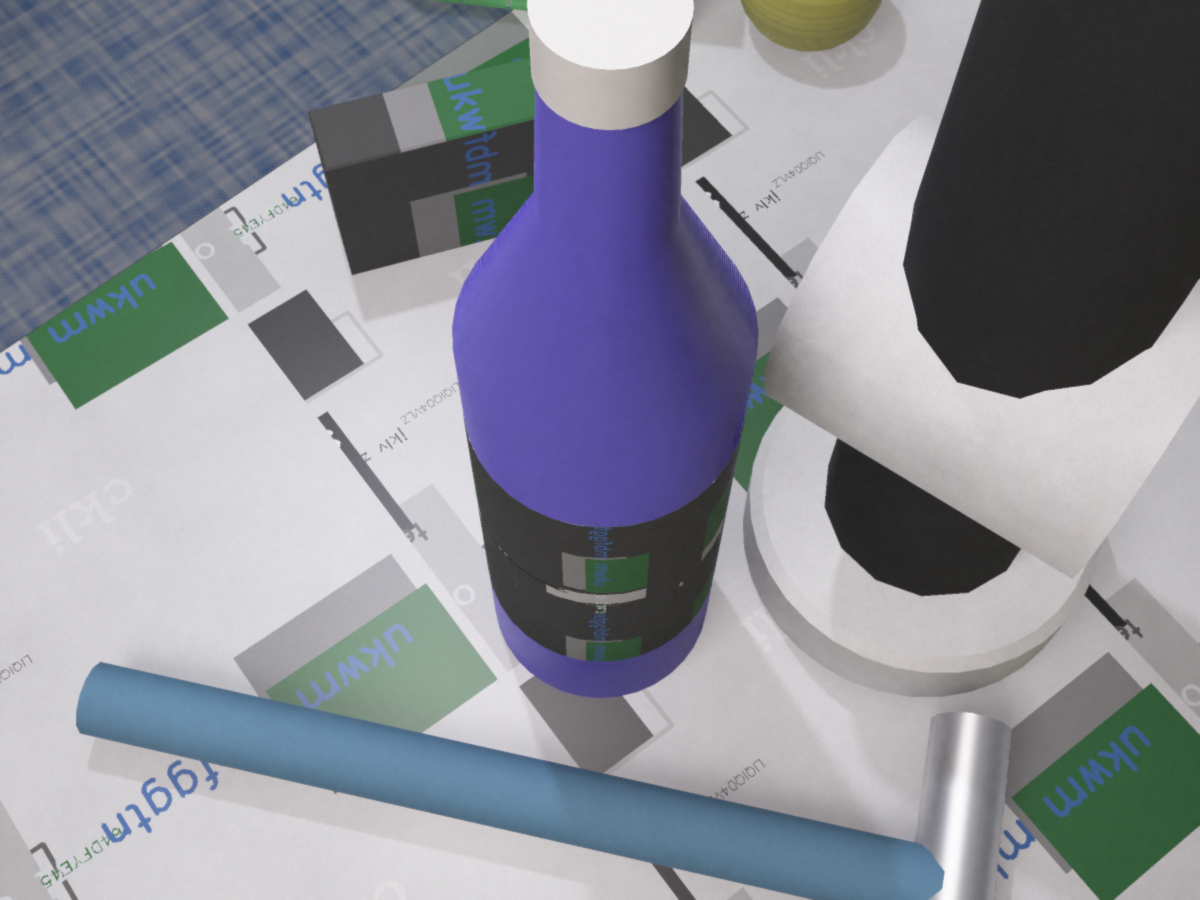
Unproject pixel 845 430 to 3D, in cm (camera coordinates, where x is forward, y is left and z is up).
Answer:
(42.7, -6.8, 0.5)

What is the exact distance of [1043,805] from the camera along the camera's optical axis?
0.515m

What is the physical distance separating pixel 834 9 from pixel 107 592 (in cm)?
35.9

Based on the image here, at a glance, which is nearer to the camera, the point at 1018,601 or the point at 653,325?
the point at 653,325

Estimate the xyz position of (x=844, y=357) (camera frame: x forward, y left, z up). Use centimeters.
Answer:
(40.4, -6.4, 2.4)

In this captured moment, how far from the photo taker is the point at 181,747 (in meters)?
0.503

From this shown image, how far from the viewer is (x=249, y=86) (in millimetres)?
646

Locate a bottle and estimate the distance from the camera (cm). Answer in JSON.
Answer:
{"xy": [604, 363], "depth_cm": 34.3}

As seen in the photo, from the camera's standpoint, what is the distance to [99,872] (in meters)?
0.504

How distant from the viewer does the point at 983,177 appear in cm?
33.3

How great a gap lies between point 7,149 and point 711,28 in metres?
0.299

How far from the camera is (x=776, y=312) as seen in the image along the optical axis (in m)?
0.599

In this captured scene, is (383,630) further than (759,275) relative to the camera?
No

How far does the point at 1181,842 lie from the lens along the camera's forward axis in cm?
51.0

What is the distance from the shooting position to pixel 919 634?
50.4 cm

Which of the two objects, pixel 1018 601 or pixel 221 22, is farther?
pixel 221 22

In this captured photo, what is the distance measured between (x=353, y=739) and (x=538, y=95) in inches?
10.62

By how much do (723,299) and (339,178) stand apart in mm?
236
